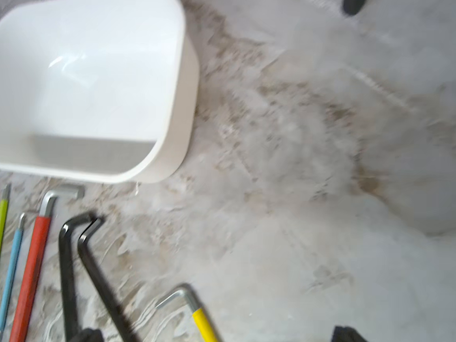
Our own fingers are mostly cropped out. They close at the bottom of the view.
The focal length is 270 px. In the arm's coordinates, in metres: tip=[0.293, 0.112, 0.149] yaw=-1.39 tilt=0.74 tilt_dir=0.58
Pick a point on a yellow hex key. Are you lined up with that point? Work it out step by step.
Yellow hex key: pixel (183, 290)
Where the gripper would land if lowered vertically: (274, 289)
Error right in the picture ≈ -0.082 m
Error up in the picture ≈ -0.004 m
Picture right, in the arm's axes = (cos(yaw), sin(yaw)) = (cos(-1.39), sin(-1.39)) = (0.180, -0.984)
Picture up, in the arm's axes = (-sin(yaw), cos(yaw)) = (0.984, 0.180)
Move = error right · picture right + error up · picture up = -0.082 · (0.180, -0.984) + (-0.004) · (0.984, 0.180) = (-0.019, 0.080) m
Goal = tip + move = (0.293, 0.112) + (-0.019, 0.080) = (0.274, 0.192) m
Distance to move = √((-0.019)² + 0.080²) = 0.082 m
Lined up (within 0.02 m)? 0.082 ≥ 0.02, so no
